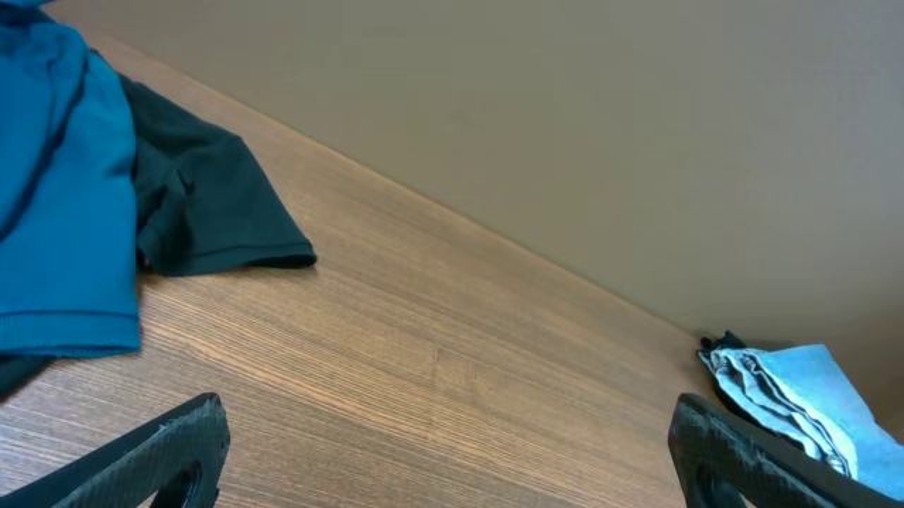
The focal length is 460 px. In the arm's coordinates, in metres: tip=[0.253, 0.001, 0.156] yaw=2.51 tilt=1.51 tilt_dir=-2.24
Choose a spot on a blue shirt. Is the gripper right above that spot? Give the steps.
Blue shirt: at (57, 199)
Spot straight below the gripper: below the picture
Gap right in the picture ≈ -0.194 m
Gap up in the picture ≈ 0.187 m
Picture right, in the arm's axes = (cos(yaw), sin(yaw)) = (cos(2.51), sin(2.51)) = (-0.807, 0.590)
Picture up, in the arm's axes = (-sin(yaw), cos(yaw)) = (-0.590, -0.807)
Move = gap right * picture right + gap up * picture up = -0.194 * (-0.807, 0.590) + 0.187 * (-0.590, -0.807) = (0.046, -0.265) m
New position = tip + move = (0.253, 0.001) + (0.046, -0.265) = (0.299, -0.264) m
Length of the move = sqrt(0.046^2 + (-0.265)^2) = 0.269 m
Lined up (within 0.02 m)? 0.269 >= 0.02, so no
